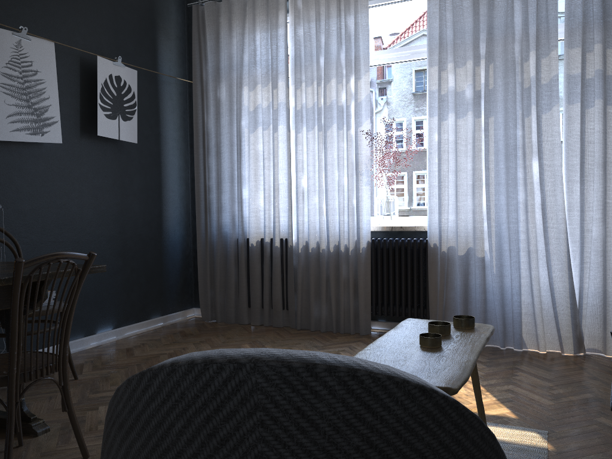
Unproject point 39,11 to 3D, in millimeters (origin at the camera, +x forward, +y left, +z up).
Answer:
(3476, 1747, 1485)

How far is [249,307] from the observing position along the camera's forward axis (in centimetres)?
454

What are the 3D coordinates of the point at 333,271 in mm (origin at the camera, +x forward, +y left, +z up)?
(4146, -217, -263)

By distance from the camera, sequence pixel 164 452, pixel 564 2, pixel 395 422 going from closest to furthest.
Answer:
pixel 395 422 → pixel 164 452 → pixel 564 2

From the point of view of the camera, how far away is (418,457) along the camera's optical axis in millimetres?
482

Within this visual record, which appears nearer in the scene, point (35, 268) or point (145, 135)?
point (35, 268)

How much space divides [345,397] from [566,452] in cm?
199

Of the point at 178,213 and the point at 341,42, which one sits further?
the point at 178,213

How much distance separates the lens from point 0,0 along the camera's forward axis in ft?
10.6

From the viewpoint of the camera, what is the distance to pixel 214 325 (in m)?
4.54

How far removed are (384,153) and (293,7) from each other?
1411mm

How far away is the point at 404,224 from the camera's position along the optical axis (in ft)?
14.1

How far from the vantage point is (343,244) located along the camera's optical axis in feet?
13.5

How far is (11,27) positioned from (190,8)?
1.99m

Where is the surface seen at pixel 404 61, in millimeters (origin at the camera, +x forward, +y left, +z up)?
(4260, -795, 1416)

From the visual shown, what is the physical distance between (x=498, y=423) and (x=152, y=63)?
3788 millimetres

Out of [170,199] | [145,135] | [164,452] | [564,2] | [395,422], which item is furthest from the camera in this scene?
[170,199]

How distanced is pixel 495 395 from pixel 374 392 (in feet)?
8.19

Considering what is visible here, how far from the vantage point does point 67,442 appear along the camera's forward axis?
2209 millimetres

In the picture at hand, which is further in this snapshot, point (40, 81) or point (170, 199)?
point (170, 199)

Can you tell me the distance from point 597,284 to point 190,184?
3.41m

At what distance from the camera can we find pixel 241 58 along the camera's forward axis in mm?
4444

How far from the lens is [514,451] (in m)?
2.05
